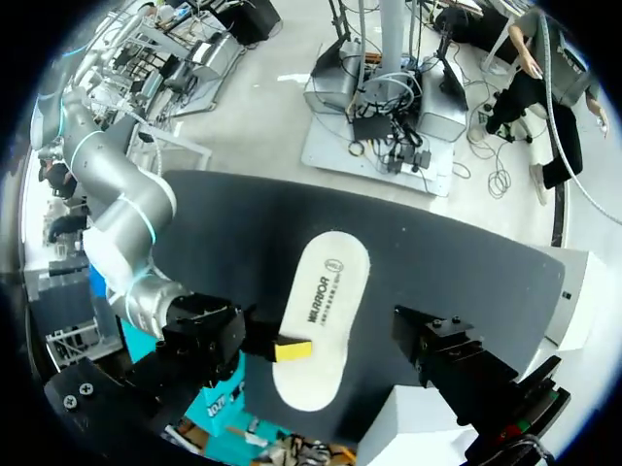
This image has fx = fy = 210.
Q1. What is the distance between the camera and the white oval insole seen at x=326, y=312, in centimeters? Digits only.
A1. 19.2

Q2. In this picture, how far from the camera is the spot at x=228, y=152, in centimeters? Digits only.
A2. 125.3

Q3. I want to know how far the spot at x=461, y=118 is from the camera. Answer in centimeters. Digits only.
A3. 61.8

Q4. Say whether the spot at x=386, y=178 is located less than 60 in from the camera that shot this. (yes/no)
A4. yes

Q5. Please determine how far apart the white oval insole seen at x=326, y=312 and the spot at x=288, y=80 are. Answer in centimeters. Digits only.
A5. 154.2

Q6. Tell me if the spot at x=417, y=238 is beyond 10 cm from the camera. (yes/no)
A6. yes

